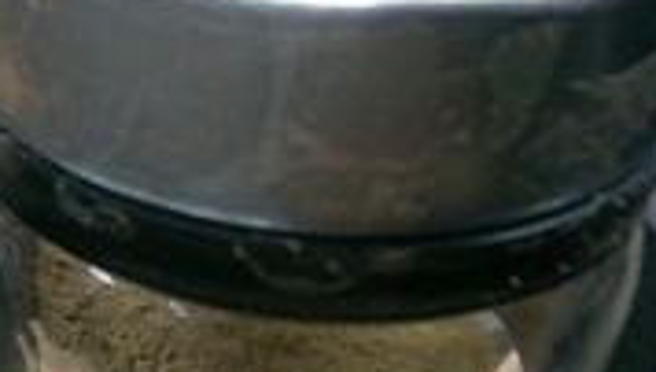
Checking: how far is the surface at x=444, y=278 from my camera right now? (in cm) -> 5.5 cm
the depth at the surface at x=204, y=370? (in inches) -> 2.2 in
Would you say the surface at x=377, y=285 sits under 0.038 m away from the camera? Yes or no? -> No
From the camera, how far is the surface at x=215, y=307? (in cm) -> 5.4 cm
